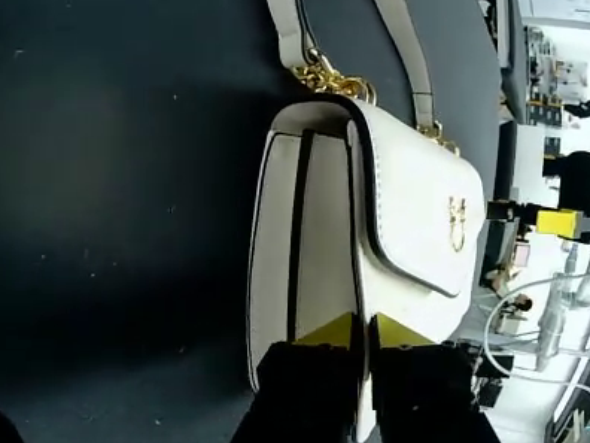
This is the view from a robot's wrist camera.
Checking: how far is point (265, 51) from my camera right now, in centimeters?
11.7 cm
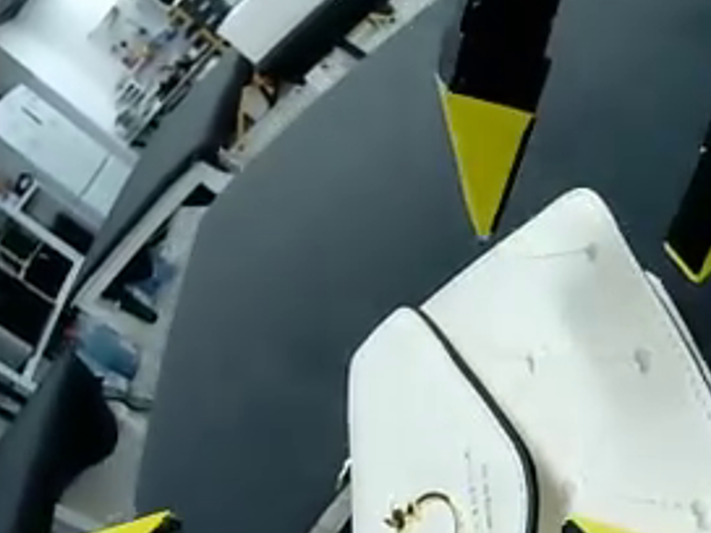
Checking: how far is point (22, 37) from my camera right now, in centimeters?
464.6 cm
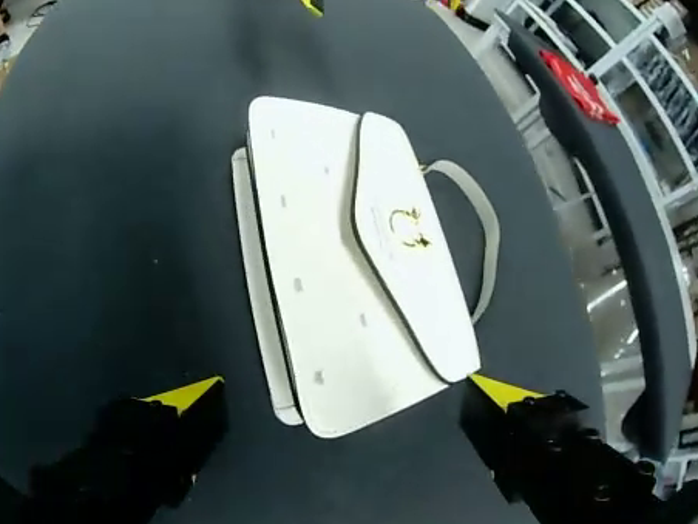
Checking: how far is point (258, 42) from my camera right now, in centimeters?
28.7 cm
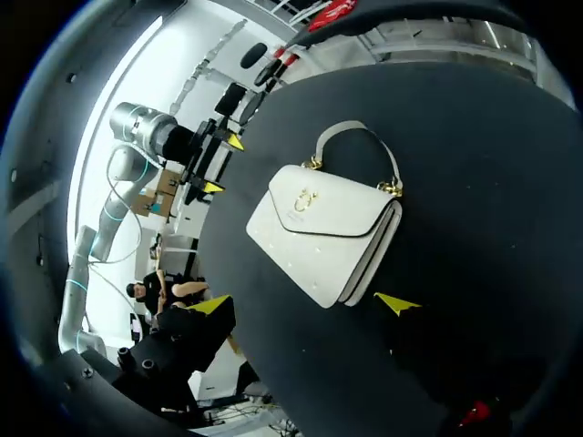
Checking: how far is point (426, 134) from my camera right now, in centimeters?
19.5 cm
